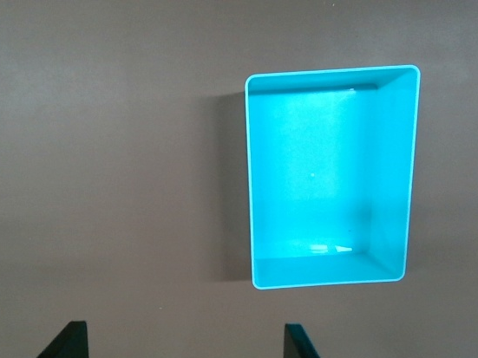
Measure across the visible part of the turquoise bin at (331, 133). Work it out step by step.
Actual span: about 25.1 cm
Opposite edges: (249, 180), (412, 174)
Span in pixels = sqrt((412 - 249)^2 + (180 - 174)^2) = 163 px
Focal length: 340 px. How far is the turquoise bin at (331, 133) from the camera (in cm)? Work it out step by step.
Distance from the camera = focal length * actual span / span in pixels = 340 * 25.1 / 163 = 52.4 cm
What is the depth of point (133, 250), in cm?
62.0
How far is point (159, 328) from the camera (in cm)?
65.6
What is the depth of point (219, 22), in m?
0.534
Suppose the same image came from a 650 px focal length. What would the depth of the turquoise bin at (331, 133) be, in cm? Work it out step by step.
Distance from the camera = focal length * actual span / span in pixels = 650 * 25.1 / 163 = 100.1 cm
